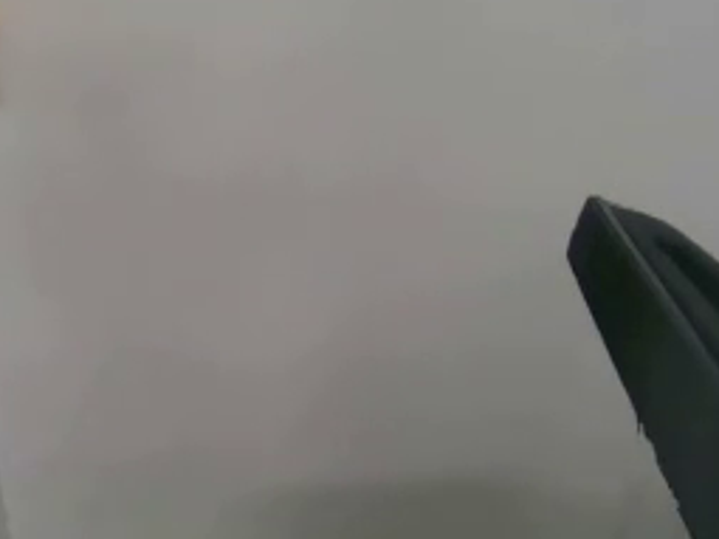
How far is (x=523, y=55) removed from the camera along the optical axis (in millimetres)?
414

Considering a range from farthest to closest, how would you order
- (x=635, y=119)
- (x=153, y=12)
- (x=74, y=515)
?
(x=74, y=515) → (x=635, y=119) → (x=153, y=12)

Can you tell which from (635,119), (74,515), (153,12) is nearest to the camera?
(153,12)

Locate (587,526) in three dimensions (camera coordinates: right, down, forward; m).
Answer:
(0.150, 0.175, 0.667)

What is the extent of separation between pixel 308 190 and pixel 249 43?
0.082 metres

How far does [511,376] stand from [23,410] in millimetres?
278

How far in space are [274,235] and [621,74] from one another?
0.169 m

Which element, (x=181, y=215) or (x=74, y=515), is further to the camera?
(x=74, y=515)

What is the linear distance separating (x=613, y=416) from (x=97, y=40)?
384mm

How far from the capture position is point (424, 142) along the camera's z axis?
432mm

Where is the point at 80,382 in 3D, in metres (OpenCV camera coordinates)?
(-0.154, 0.063, 0.489)

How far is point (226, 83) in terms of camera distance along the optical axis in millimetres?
391

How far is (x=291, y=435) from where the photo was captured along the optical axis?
1.807 ft

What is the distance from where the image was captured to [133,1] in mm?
359

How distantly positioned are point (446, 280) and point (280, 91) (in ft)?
0.478

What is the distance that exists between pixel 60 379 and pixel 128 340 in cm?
4.8

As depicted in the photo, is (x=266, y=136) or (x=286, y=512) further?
(x=286, y=512)

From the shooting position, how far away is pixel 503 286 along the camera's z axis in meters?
0.502

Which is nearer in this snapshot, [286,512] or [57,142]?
[57,142]

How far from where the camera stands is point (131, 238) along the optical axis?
434 mm

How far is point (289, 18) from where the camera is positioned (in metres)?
0.379

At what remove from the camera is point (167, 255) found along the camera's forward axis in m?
0.444

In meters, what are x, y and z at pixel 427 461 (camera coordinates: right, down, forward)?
(0.039, 0.119, 0.589)
